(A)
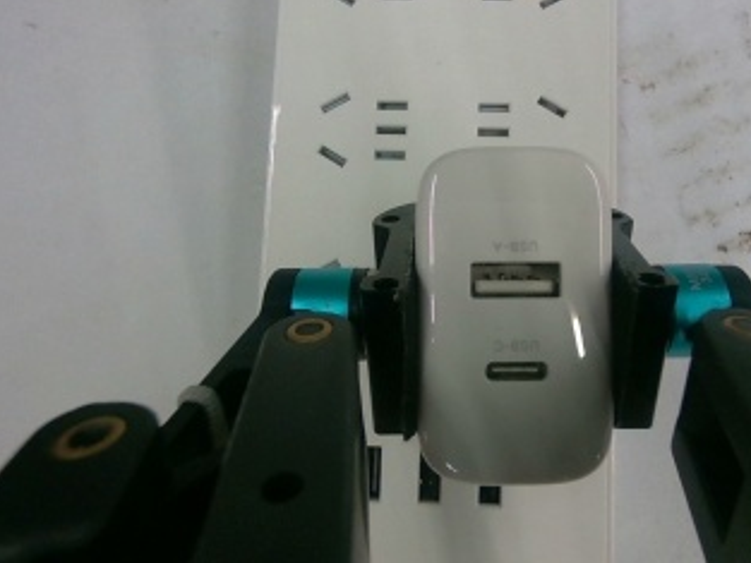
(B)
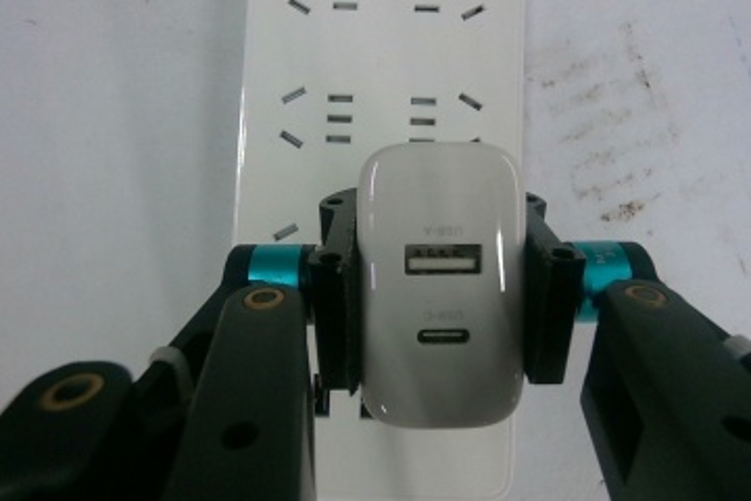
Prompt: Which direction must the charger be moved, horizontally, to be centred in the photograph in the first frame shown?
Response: Left.

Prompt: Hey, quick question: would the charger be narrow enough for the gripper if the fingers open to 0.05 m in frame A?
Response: Yep.

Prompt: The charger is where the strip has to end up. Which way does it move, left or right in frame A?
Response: Right.

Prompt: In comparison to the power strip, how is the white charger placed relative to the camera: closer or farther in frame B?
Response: Closer.

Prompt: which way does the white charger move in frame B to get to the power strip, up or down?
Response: Up.

